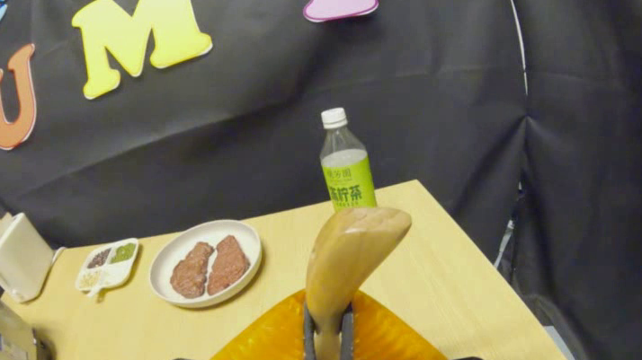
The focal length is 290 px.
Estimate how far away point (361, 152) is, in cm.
35.9
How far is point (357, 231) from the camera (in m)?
0.098
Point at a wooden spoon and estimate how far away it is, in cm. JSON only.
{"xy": [361, 233], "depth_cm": 9.8}
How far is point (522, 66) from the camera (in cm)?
56.2
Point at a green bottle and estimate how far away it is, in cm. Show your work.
Pixel: (345, 164)
Opposite edges: (321, 162), (367, 154)
Size in pixels = √((367 − 321)² + (162 − 154)²) = 47 px
Physical size ≈ 5.9 cm
Depth = focal length × physical size ÷ size in pixels = 290 × 5.9 ÷ 47 = 36.4 cm
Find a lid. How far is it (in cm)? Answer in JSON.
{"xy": [334, 115], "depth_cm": 34.5}
